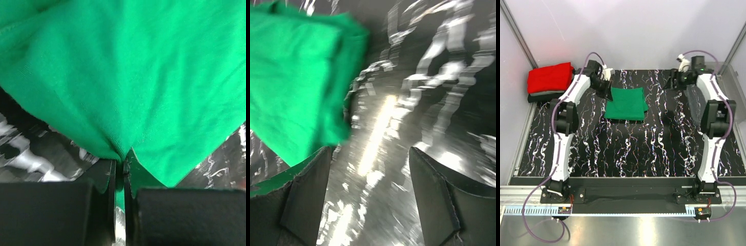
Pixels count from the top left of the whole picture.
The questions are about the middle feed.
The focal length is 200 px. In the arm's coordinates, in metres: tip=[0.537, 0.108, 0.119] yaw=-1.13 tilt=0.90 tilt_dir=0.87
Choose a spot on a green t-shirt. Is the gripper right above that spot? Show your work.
Green t-shirt: pixel (281, 87)
Where the gripper would land: (411, 135)
Gap right in the picture ≈ -0.184 m
Gap up in the picture ≈ 0.066 m
Picture right, in the arm's axes = (cos(yaw), sin(yaw)) = (cos(-1.13), sin(-1.13)) = (0.427, -0.904)
Picture up, in the arm's axes = (-sin(yaw), cos(yaw)) = (0.904, 0.427)
Move = gap right × picture right + gap up × picture up = -0.184 × (0.427, -0.904) + 0.066 × (0.904, 0.427) = (-0.019, 0.195) m
Goal = tip + move = (0.537, 0.108) + (-0.019, 0.195) = (0.518, 0.303) m
Length of the move = √((-0.019)² + 0.195²) = 0.196 m
Lined up (within 0.02 m)? 0.196 ≥ 0.02, so no
